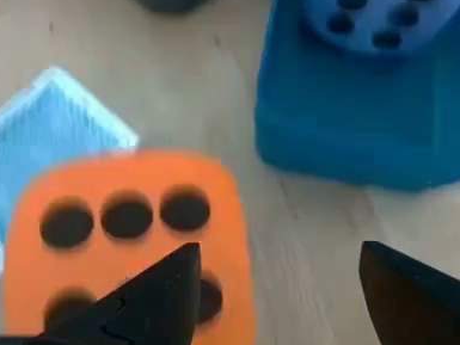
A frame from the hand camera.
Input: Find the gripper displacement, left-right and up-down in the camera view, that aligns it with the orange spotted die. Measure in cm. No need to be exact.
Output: 5 left, 1 down
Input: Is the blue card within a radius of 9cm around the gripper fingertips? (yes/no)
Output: No.
